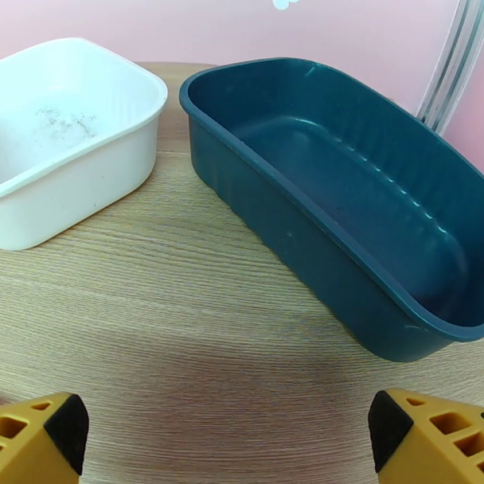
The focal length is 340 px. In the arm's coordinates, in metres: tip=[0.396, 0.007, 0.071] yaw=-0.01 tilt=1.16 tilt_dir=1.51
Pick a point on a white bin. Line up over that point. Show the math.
White bin: pixel (54, 192)
Where the gripper would land: (214, 440)
Error right in the picture ≈ -0.092 m
Error up in the picture ≈ 0.109 m
Picture right, in the arm's axes = (cos(yaw), sin(yaw)) = (cos(-0.01), sin(-0.01)) = (1.000, -0.010)
Picture up, in the arm's axes = (-sin(yaw), cos(yaw)) = (0.010, 1.000)
Move = error right × picture right + error up × picture up = -0.092 × (1.000, -0.010) + 0.109 × (0.010, 1.000) = (-0.091, 0.110) m
New position = tip + move = (0.396, 0.007) + (-0.091, 0.110) = (0.305, 0.117) m
Distance to move = √((-0.091)² + 0.110²) = 0.143 m
Lined up already (within 0.02 m)? 0.143 ≥ 0.02, so no
